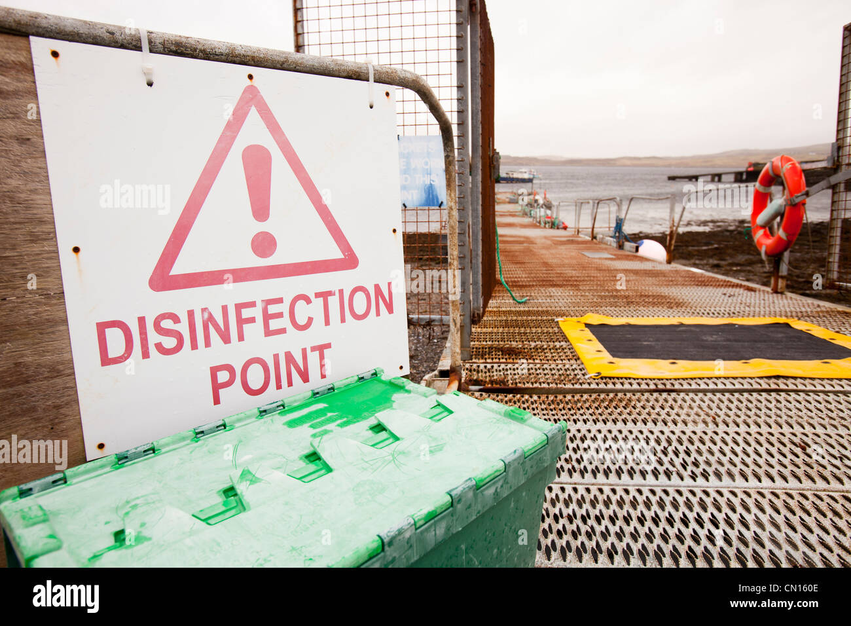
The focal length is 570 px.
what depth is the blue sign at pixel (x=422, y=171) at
Maybe 95.9 inches.

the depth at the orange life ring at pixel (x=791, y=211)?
Approximately 146.1 inches.

